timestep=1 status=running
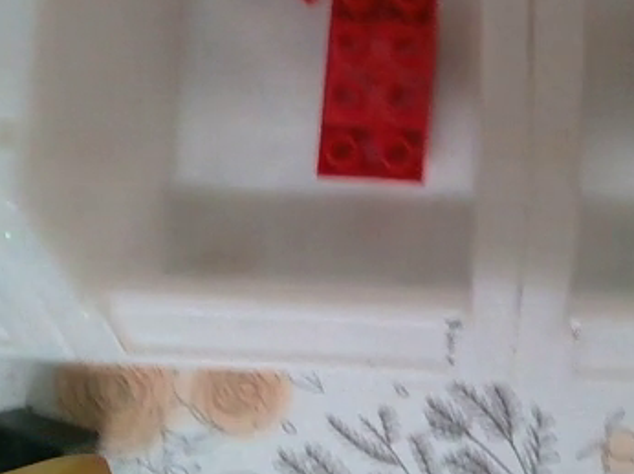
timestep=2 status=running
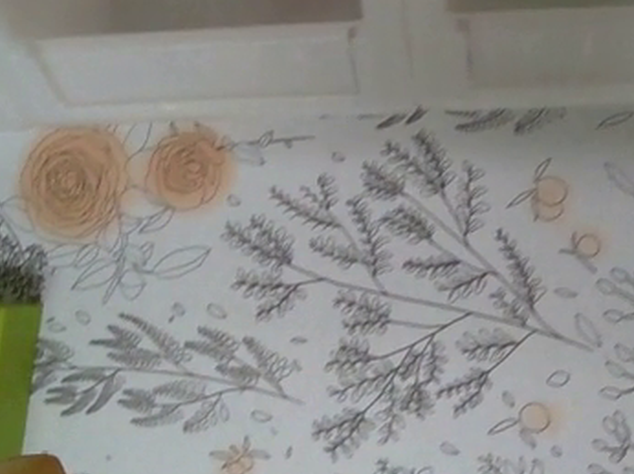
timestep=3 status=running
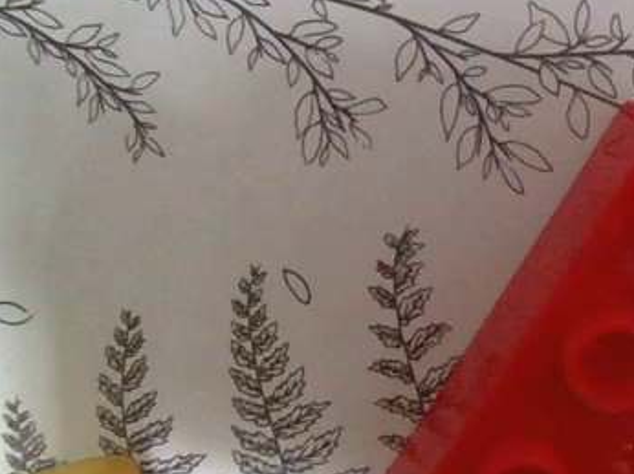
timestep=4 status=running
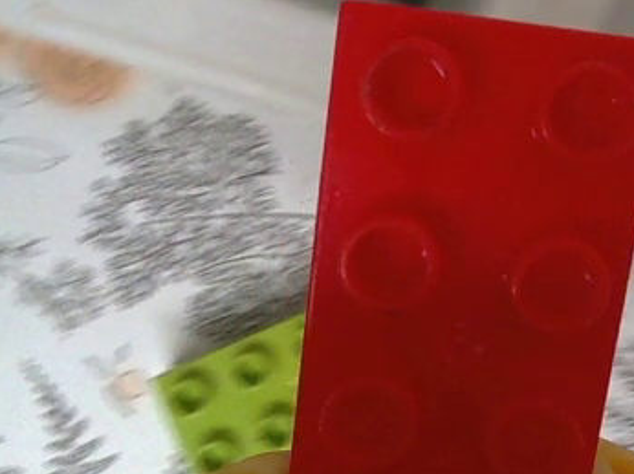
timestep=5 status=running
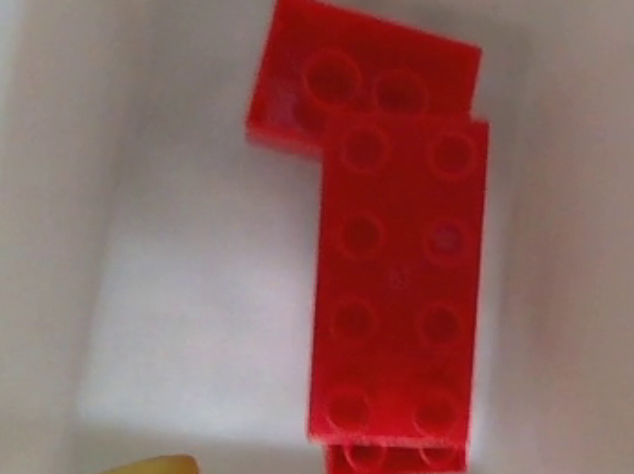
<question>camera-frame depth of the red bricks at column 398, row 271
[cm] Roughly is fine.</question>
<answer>Somewhere near 14 cm.</answer>
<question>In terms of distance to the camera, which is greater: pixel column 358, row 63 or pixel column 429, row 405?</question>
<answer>My answer is pixel column 358, row 63.</answer>
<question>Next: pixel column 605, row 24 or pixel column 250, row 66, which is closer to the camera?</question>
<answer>That's pixel column 605, row 24.</answer>
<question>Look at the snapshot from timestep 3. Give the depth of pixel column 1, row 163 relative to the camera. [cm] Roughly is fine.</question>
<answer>Looks like 10 cm.</answer>
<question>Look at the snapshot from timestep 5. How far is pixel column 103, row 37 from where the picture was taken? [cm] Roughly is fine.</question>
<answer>Looks like 14 cm.</answer>
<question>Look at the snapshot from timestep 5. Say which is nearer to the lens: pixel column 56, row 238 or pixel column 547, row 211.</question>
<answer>Pixel column 56, row 238, it seems.</answer>
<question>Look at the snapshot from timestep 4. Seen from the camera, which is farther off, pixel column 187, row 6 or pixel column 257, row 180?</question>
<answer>Farther: pixel column 257, row 180</answer>
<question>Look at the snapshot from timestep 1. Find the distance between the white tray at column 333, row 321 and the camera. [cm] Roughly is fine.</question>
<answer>19 cm.</answer>
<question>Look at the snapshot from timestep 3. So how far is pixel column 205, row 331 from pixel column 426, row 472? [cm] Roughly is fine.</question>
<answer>Best guess: 3 cm.</answer>
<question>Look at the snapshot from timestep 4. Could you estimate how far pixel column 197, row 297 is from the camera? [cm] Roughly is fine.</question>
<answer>Pixel column 197, row 297 sits about 20 cm away.</answer>
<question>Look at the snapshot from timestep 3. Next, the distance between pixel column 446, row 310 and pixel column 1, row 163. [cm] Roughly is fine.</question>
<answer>Best guess: 6 cm.</answer>
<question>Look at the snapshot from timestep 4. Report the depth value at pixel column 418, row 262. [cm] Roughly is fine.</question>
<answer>The depth is 7 cm.</answer>
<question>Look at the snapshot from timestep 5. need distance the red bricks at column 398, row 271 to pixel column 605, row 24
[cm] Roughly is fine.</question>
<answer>It's about 7 cm.</answer>
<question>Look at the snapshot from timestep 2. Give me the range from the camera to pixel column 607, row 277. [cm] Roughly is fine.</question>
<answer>It's about 21 cm away.</answer>
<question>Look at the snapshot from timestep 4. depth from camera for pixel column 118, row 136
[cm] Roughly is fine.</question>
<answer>It's about 20 cm away.</answer>
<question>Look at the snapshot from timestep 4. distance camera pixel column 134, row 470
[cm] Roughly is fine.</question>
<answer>20 cm from the camera.</answer>
